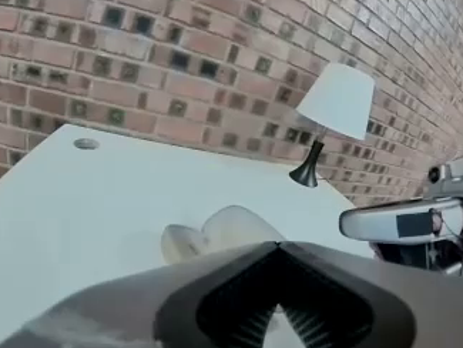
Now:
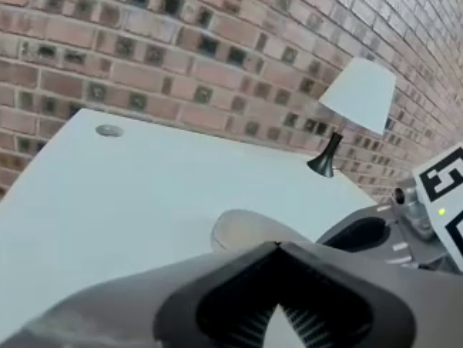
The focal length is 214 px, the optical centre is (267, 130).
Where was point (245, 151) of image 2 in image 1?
[223, 163]
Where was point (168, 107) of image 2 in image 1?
[145, 121]
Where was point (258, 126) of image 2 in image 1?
[236, 137]
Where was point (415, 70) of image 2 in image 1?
[403, 73]
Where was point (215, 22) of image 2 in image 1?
[186, 37]
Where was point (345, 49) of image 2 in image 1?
[322, 55]
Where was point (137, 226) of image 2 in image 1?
[92, 229]
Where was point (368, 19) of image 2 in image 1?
[345, 24]
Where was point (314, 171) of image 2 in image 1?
[296, 182]
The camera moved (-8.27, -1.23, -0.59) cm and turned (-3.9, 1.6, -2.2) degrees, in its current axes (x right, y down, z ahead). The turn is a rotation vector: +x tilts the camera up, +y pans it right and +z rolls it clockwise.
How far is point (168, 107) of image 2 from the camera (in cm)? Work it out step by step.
In image 1: (145, 121)
Lens distortion: too large to triangulate
Depth ≈ 51.6 cm
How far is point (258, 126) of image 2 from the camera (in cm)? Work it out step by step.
In image 1: (236, 137)
Lens distortion: small
Corrected for the turn = (236, 137) rotated by (3.9, -1.6, 2.2) degrees = (230, 121)
Shift in x = 230 - 258 = -28 px
Pixels from centre = 230 - 267 = -37 px
Depth = (focal length × move right - pixels from centre × move ahead) / shift = (214 × (-8.27) - (-37) × (-0.59)) / (-28) = (-1769.78 - 21.83) / (-28) = -1791.61 / (-28) = 64.0 cm
